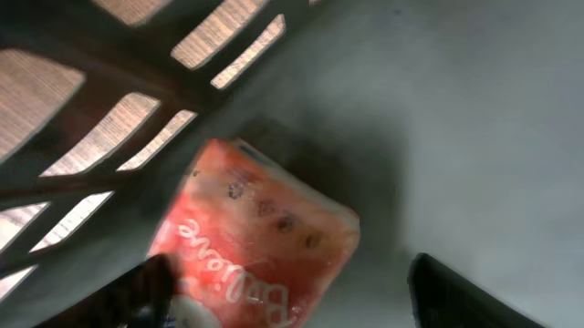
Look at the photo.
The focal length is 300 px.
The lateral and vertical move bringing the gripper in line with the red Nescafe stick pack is 0.3 inches left and 0.7 inches up.
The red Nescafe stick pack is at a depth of 3.3 inches.
